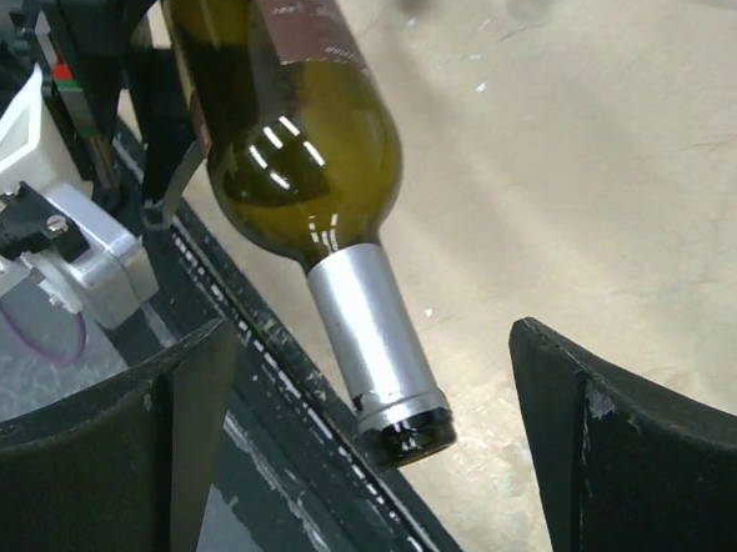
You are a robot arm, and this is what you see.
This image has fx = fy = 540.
Looking at the image, how far left or right of the fingertips is the brown label at <307, 28>, in centimetres? Round it. left by 2
Quick check: fingertips to the bottle at <296, 130>, along the approach axis, how far, in centimetres? Round it. Leave out the unit. 7
How far forward is the brown label at <307, 28>, measured from the fingertips along where the gripper points, in centimetres? Round it. Leave out the unit. 11
The bottle at <296, 130> on the left side of the tool? (Y/N) Y
